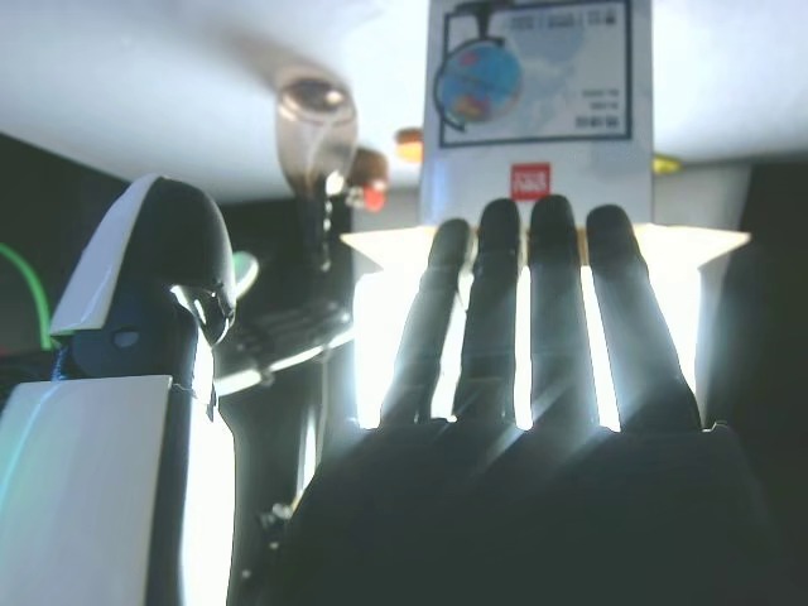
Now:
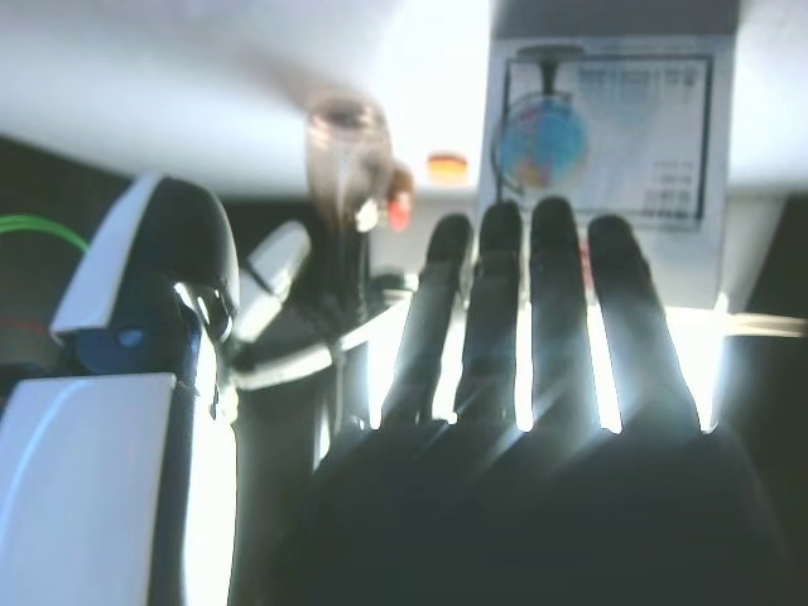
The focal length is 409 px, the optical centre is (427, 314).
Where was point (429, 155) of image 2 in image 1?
[396, 133]
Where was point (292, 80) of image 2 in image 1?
[257, 57]
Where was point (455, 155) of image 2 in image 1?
[416, 130]
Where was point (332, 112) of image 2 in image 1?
[300, 92]
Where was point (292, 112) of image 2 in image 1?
[262, 93]
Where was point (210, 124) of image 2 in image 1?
[196, 111]
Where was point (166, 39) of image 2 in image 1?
[143, 23]
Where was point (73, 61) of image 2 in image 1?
[70, 51]
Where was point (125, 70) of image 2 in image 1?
[114, 57]
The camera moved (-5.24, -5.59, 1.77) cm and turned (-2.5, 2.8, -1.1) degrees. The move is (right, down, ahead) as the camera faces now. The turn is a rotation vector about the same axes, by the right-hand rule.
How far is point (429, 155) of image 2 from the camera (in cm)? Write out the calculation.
Match in image 1: (396, 133)
Lens distortion: small
Corrected for the turn = (396, 133) rotated by (2.5, -2.8, 1.1) degrees = (379, 110)
Parallax in x = 379 − 429 = -50 px
Pixels from centre = 379 − 427 = -48 px
Depth = (focal length × move right − pixels from centre × move ahead) / parallax = (409 × (-5.24) − (-48) × 1.77) / (-50) = (-2143.16 − (-84.96)) / (-50) = -2058.2 / (-50) = 41.2 cm
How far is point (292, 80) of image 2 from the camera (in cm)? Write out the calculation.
Match in image 1: (257, 57)
Lens distortion: small
Corrected for the turn = (257, 57) rotated by (2.5, -2.8, 1.1) degrees = (233, 22)
Parallax in x = 233 − 292 = -59 px
Pixels from centre = 233 − 427 = -194 px
Depth = (focal length × move right − pixels from centre × move ahead) / parallax = (409 × (-5.24) − (-194) × 1.77) / (-59) = (-2143.16 − (-343.38)) / (-59) = -1799.78 / (-59) = 30.5 cm
